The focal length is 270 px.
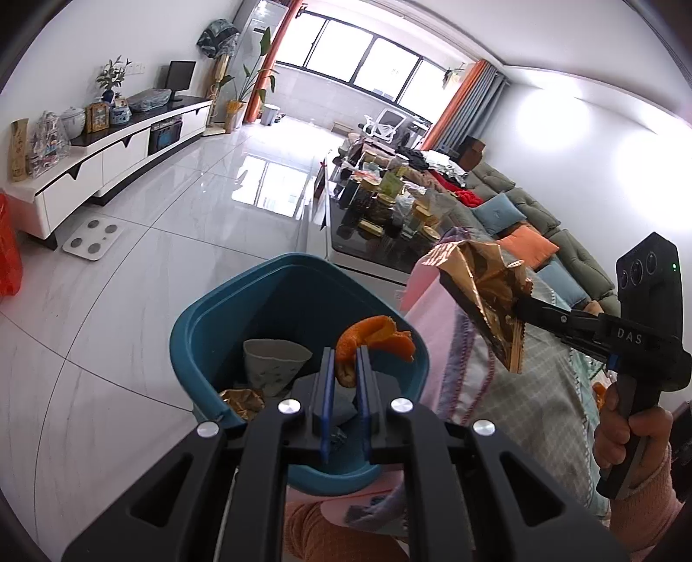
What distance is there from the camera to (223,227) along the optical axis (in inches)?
51.17

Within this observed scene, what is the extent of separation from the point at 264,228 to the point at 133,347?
971 millimetres

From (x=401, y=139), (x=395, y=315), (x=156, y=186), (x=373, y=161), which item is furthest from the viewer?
(x=401, y=139)

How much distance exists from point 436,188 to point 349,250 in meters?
1.832

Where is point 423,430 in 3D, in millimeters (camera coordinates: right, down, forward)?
(21, 41, 65)

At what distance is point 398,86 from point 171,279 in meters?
4.774

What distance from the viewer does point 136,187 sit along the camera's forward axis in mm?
1179

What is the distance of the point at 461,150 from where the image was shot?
9.998 feet

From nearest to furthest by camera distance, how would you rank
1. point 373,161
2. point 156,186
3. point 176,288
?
point 176,288
point 156,186
point 373,161

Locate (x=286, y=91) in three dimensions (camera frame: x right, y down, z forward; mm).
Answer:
(-1024, -3280, 3496)

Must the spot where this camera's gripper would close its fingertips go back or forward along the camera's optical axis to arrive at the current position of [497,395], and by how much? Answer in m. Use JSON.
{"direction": "forward", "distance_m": 0.033}

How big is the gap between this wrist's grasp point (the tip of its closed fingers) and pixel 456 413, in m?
0.087

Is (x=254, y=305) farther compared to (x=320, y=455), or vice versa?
(x=254, y=305)

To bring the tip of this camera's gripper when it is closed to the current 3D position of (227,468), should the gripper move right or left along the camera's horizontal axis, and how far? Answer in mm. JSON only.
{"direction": "left", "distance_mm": 36}

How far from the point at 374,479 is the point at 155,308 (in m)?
0.996

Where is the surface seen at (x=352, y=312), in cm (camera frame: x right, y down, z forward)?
(0.5, 2.9, 30.0)

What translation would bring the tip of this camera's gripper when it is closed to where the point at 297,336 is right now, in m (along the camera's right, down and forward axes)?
(-0.064, 0.029, 0.200)

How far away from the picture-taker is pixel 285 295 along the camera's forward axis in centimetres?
30.3

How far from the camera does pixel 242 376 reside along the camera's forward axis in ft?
1.056

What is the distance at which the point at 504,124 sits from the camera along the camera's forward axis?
2603mm

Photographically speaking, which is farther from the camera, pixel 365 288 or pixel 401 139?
pixel 401 139

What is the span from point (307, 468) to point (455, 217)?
2.113m

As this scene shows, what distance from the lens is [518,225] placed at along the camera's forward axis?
6.170ft

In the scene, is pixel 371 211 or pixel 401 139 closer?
pixel 371 211

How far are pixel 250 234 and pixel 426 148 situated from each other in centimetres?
297.1

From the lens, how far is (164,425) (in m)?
0.567

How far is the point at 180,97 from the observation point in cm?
155.5
